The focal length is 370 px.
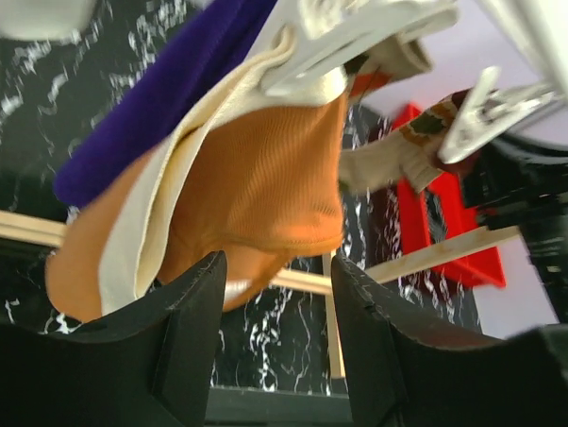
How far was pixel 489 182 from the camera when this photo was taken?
305 millimetres

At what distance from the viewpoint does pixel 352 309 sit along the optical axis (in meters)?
0.11

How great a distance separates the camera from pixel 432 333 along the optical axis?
2.83 inches

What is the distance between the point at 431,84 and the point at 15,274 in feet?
3.02

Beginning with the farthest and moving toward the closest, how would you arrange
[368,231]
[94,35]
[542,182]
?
[368,231] → [94,35] → [542,182]

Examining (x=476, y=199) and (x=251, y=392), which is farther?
(x=251, y=392)

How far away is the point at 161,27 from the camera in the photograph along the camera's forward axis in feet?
2.15

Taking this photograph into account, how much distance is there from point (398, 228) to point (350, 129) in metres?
0.26

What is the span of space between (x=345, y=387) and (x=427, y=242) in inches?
12.89

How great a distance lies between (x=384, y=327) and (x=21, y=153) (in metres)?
0.50

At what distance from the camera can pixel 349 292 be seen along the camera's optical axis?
0.12m

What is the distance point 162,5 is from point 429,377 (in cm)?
79.0

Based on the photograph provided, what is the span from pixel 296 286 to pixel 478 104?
1.426 feet

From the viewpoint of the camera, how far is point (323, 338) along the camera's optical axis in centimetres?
58.7

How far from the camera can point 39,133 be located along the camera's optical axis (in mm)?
460

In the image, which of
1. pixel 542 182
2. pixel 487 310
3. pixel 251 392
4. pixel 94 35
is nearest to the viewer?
pixel 542 182

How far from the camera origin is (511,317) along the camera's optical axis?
2.831ft

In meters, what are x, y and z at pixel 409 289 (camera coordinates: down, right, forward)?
(0.158, 0.261, 0.765)

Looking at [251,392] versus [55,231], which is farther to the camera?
[251,392]

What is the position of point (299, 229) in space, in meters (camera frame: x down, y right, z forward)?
(0.008, 0.008, 0.188)

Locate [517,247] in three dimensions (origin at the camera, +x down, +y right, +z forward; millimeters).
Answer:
(85, 578, 902)

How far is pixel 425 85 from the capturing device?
2.990 feet

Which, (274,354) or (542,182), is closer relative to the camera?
(542,182)
